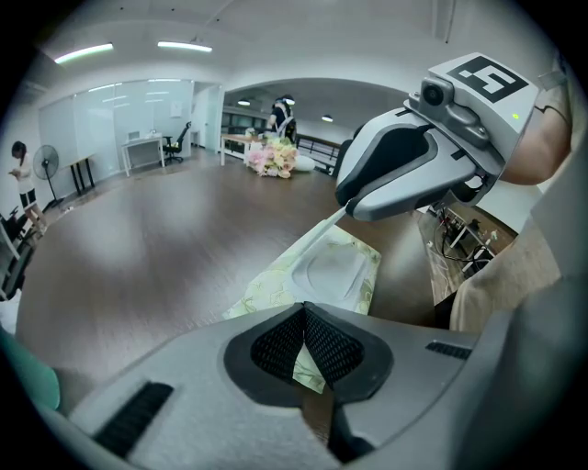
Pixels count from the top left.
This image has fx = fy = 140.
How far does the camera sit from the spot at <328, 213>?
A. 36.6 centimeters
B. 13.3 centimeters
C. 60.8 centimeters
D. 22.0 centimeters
A

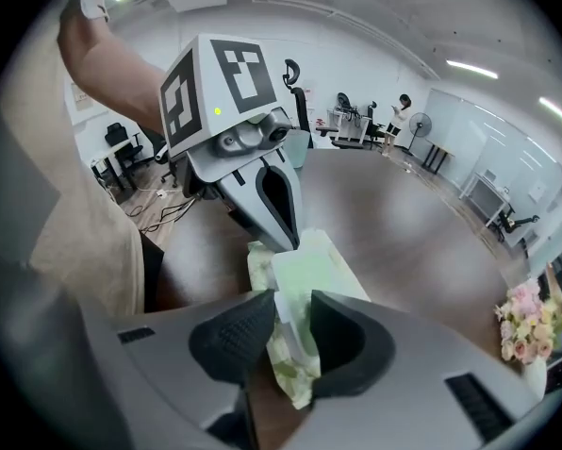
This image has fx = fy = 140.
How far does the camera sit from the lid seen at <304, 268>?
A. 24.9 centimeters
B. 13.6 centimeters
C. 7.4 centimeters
B

